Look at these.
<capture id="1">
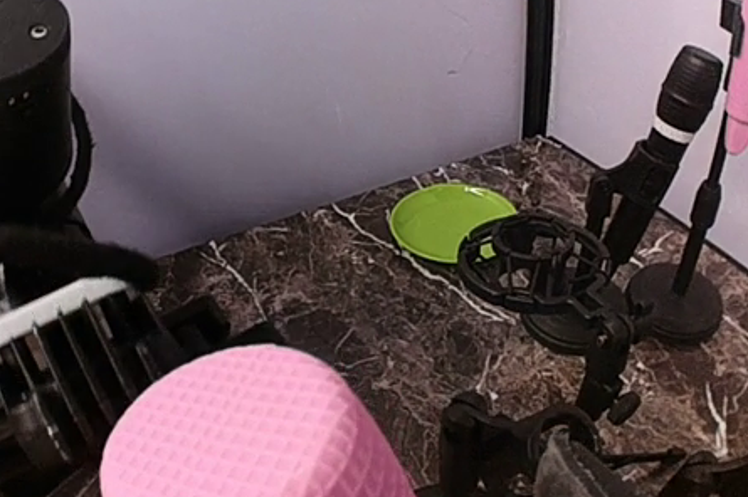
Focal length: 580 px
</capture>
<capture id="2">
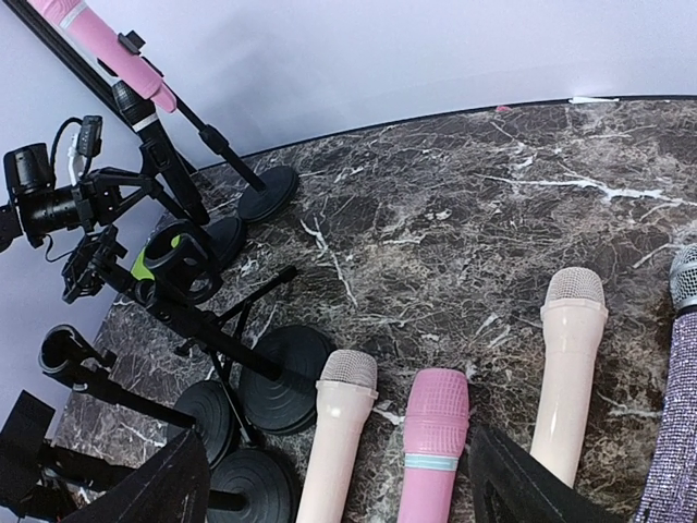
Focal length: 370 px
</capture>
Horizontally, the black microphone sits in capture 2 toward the left.
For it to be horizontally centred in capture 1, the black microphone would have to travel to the left.
